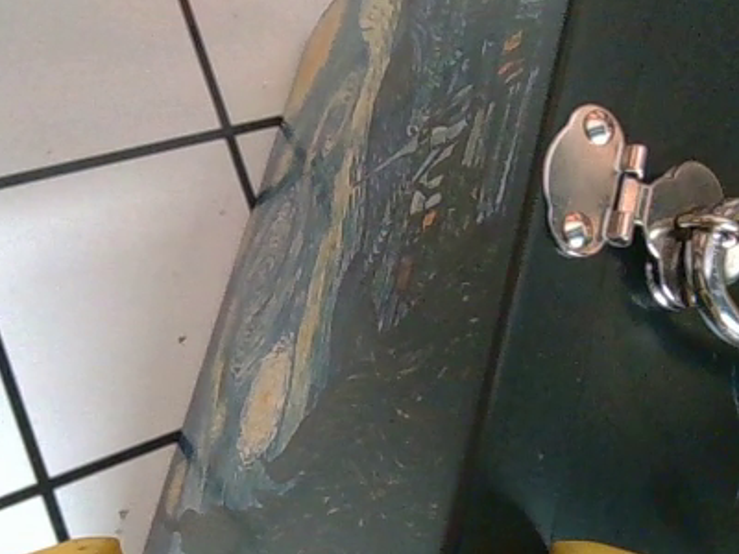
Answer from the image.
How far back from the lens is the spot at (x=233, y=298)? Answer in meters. 0.246 m.
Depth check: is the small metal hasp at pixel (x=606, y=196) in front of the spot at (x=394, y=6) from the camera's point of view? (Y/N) Y.
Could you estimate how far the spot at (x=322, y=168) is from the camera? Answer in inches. 7.9 in.
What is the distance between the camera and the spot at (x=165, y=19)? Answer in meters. 0.272 m.
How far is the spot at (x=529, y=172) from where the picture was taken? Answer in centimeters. 10.4 cm.
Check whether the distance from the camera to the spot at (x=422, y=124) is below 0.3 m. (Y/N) Y.
